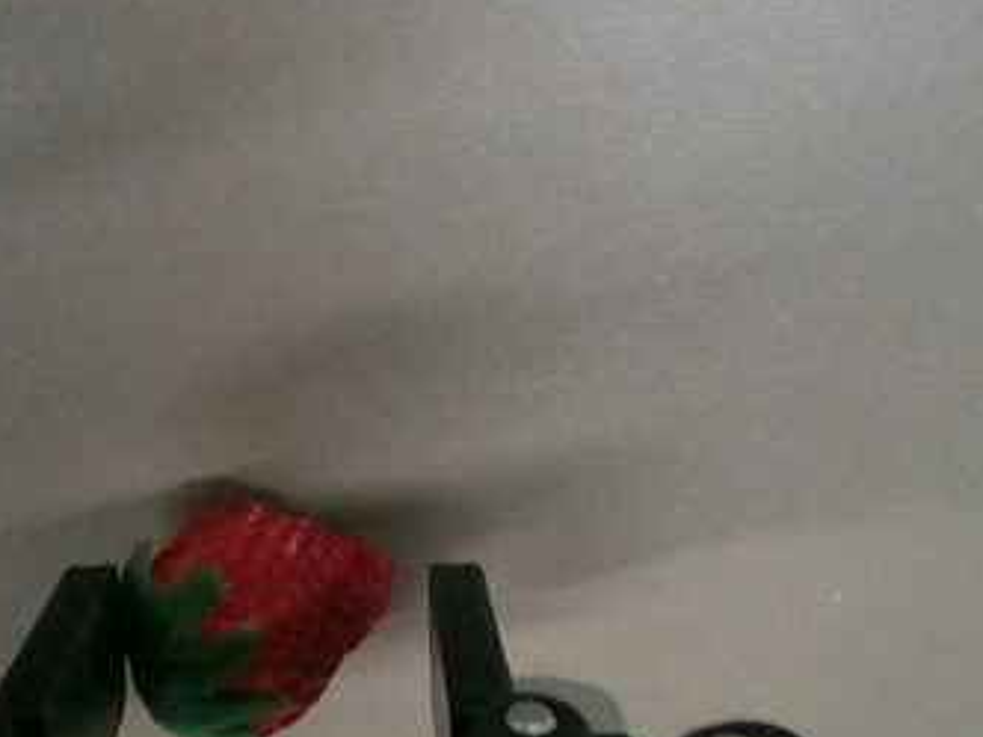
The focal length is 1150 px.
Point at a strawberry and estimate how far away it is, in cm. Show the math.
Pixel: (256, 602)
Edges: (155, 716), (308, 519)
Size in the image = √((308 − 155)² + (716 − 519)²) = 249 px
Real size ≈ 3.2 cm
Depth = focal length × real size / size in the image = 1150 × 3.2 / 249 = 14.8 cm
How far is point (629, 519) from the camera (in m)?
0.173
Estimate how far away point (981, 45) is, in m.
0.154
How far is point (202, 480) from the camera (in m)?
0.167
